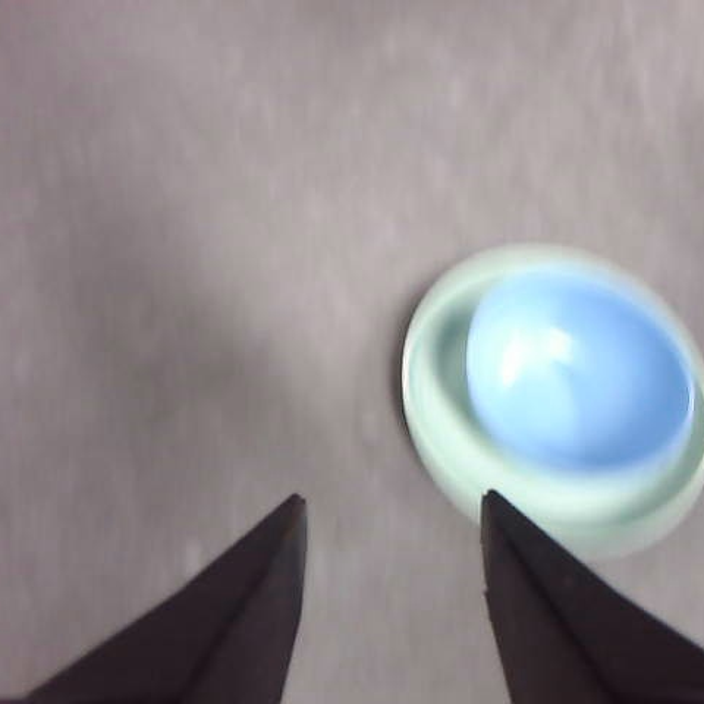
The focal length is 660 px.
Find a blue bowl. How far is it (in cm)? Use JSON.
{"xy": [580, 374], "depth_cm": 44.7}
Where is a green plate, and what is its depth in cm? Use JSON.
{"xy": [612, 514], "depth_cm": 41.7}
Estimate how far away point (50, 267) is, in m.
0.428
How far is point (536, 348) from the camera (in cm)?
45.5
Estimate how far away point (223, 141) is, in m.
0.493
